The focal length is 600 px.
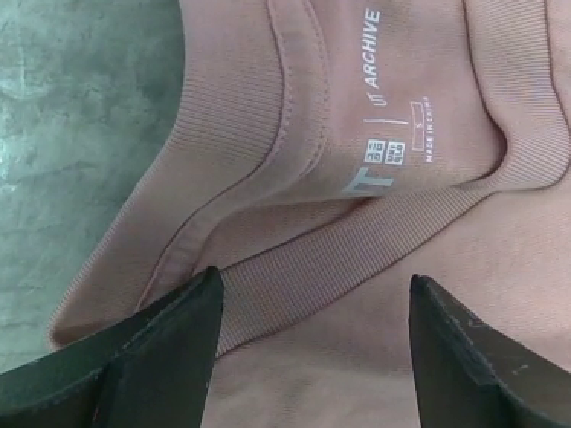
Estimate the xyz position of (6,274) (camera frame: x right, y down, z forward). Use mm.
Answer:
(-62, 14, 139)

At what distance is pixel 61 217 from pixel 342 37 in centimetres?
7.6

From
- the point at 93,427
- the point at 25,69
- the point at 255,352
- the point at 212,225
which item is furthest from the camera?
the point at 255,352

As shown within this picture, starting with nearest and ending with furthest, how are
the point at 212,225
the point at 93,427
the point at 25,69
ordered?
the point at 93,427
the point at 25,69
the point at 212,225

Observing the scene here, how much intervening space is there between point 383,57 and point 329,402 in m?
0.103

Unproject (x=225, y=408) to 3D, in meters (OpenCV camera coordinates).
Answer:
(-0.017, 0.056, 0.173)

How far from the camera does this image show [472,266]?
173mm

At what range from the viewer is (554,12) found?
15.1cm

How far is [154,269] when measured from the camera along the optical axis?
146 millimetres

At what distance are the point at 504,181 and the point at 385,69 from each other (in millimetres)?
47

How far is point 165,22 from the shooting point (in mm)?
128

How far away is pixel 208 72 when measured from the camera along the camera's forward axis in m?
0.132

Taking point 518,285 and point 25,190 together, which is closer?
point 25,190

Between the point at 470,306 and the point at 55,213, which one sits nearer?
the point at 55,213

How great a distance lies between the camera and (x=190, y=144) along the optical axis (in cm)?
13.5

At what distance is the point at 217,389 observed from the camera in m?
0.170

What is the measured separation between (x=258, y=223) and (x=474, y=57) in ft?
0.229

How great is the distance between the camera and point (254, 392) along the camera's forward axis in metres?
0.173

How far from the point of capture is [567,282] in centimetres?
18.4

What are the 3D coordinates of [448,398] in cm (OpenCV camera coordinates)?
(2.8, 3.1, 9.9)

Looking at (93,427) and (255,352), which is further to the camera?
(255,352)

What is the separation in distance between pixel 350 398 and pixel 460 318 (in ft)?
0.274
